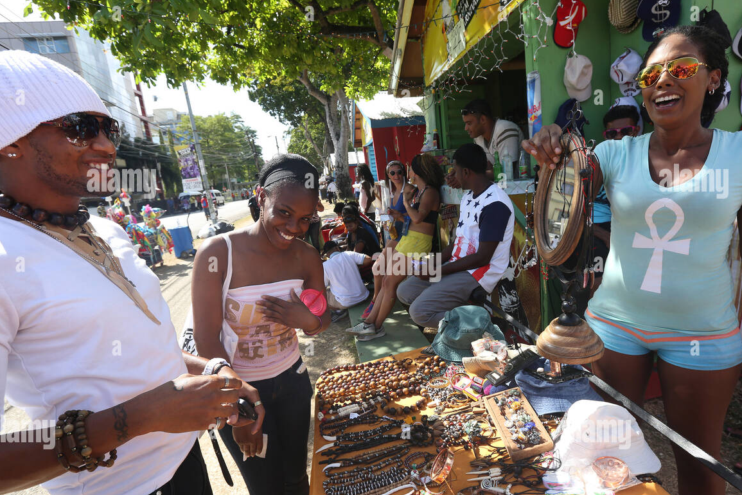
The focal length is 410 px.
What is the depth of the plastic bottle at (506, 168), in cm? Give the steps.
Edges: (505, 154), (511, 179)
True span ≈ 31.7 cm
Apparent span = √((511 - 505)² + (179 - 154)²) = 26 px
Distance from the camera = focal length × true span / apparent span = 410 × 31.7 / 26 = 499.9 cm
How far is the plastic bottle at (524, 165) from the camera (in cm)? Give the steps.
Edges: (525, 150), (524, 178)
True span ≈ 32.1 cm
Apparent span = √((525 - 524)² + (178 - 150)²) = 28 px
Distance from the camera = focal length × true span / apparent span = 410 × 32.1 / 28 = 470.0 cm
